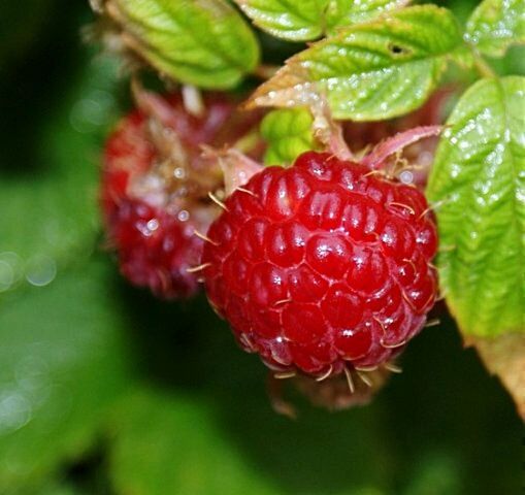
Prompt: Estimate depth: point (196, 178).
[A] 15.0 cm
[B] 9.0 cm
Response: A

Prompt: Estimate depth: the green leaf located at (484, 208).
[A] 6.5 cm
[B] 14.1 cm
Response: B

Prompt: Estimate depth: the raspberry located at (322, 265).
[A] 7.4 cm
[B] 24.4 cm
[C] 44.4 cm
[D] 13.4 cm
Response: D

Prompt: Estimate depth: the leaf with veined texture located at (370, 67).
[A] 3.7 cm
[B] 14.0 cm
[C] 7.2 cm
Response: B

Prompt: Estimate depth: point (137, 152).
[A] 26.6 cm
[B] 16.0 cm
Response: B

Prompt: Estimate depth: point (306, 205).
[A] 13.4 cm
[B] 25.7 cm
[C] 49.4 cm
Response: A

